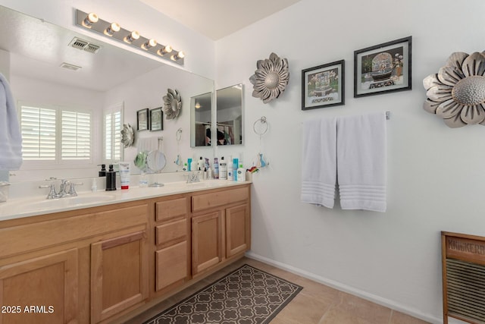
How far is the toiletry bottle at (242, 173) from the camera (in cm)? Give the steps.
Opposite edges: (241, 163), (241, 181)
True span: about 18.7 cm
Span in the image = 181 - 163 = 18 px
Focal length: about 230 px
Depth = focal length * true span / span in the image = 230 * 18.7 / 18 = 238.9 cm
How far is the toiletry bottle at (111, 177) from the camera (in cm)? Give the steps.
Opposite edges: (110, 164), (110, 190)
True span: about 20.7 cm
Span in the image = 190 - 164 = 26 px
Depth = focal length * true span / span in the image = 230 * 20.7 / 26 = 183.1 cm
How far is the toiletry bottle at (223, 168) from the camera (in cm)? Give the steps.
Opposite edges: (223, 156), (222, 179)
True span: about 26.4 cm
Span in the image = sqrt((223 - 222)^2 + (179 - 156)^2) = 23 px
Depth = focal length * true span / span in the image = 230 * 26.4 / 23 = 264.0 cm
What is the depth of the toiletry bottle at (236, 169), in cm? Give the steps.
Opposite edges: (235, 157), (235, 181)
True span: about 25.6 cm
Span in the image = 181 - 157 = 24 px
Depth = focal length * true span / span in the image = 230 * 25.6 / 24 = 245.3 cm
